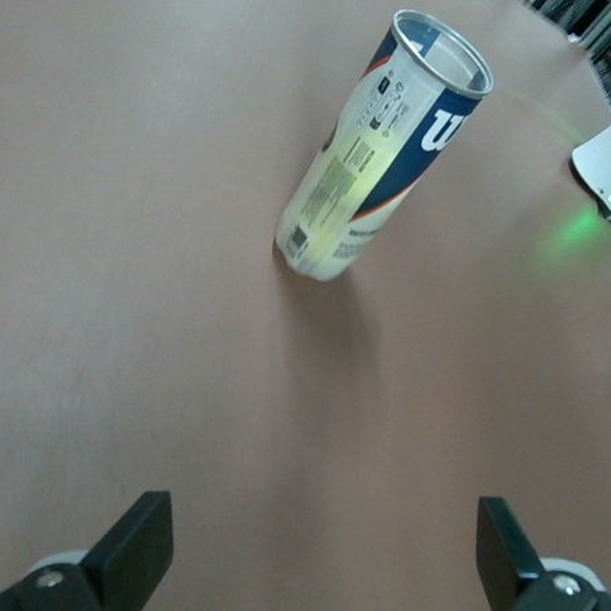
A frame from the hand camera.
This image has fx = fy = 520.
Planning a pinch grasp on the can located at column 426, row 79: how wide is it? 0.068 meters
